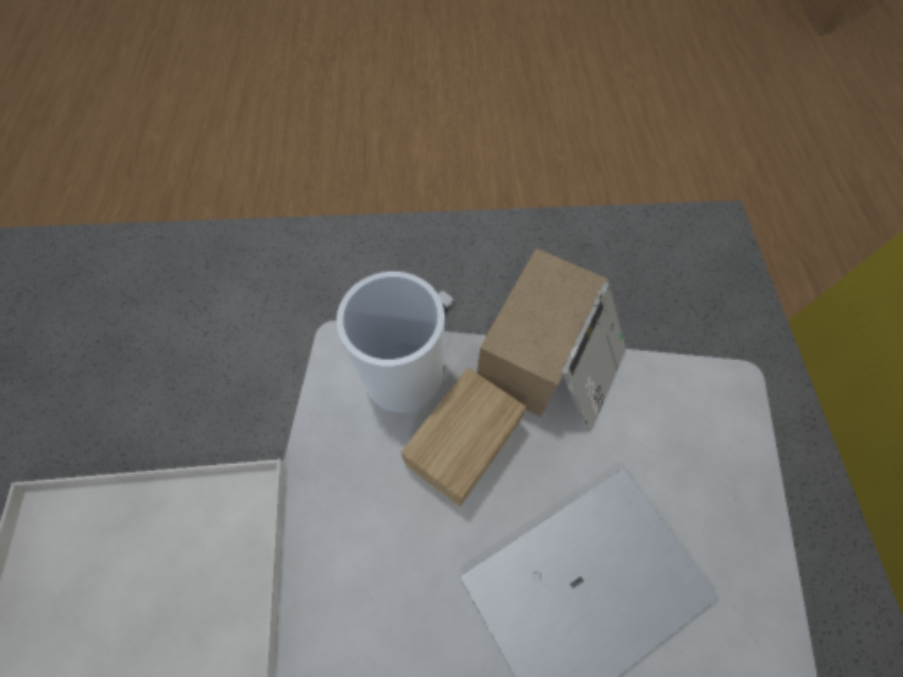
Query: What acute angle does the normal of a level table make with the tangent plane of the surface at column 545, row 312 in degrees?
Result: 90 deg
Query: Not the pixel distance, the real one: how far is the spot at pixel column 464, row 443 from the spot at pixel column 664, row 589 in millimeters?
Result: 192 mm
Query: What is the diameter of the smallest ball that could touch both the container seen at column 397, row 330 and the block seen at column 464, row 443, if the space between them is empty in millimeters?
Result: 15 mm
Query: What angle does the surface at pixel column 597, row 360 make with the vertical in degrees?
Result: 27 deg
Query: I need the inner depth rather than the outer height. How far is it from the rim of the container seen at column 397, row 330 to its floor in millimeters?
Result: 116 mm
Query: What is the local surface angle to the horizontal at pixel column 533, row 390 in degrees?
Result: 90 deg
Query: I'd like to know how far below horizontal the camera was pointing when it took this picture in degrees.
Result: 64 deg
